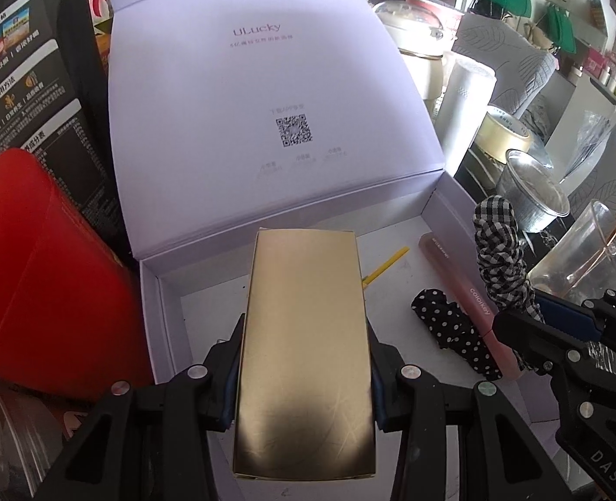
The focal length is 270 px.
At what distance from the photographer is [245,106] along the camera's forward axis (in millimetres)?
140

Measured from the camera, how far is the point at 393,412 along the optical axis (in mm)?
65

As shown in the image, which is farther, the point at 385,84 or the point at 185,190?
the point at 385,84

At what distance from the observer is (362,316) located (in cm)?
9.4

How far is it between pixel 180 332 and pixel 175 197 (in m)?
0.08

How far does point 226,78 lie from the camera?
13.7cm

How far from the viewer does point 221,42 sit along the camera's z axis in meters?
0.13

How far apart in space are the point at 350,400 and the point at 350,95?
0.17 metres

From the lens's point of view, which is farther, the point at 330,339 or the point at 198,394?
the point at 330,339

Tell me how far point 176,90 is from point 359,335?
16.8cm

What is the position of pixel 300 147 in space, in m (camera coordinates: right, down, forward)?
(-0.004, -0.061, 0.149)

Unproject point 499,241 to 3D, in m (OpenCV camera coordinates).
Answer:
(0.087, -0.004, 0.099)

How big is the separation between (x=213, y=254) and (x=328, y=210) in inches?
2.98

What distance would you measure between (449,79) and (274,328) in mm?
244

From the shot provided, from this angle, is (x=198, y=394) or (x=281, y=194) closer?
(x=198, y=394)

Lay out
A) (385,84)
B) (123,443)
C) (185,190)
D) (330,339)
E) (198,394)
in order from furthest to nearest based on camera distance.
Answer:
1. (385,84)
2. (185,190)
3. (330,339)
4. (198,394)
5. (123,443)

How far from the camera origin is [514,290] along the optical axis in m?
0.10

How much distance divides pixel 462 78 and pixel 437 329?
0.653ft

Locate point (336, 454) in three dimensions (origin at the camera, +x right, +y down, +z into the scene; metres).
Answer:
(0.009, 0.063, 0.064)

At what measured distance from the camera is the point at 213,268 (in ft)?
0.54

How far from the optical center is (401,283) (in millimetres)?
189

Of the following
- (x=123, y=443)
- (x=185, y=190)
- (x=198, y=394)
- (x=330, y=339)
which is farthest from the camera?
(x=185, y=190)

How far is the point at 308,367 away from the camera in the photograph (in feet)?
0.27
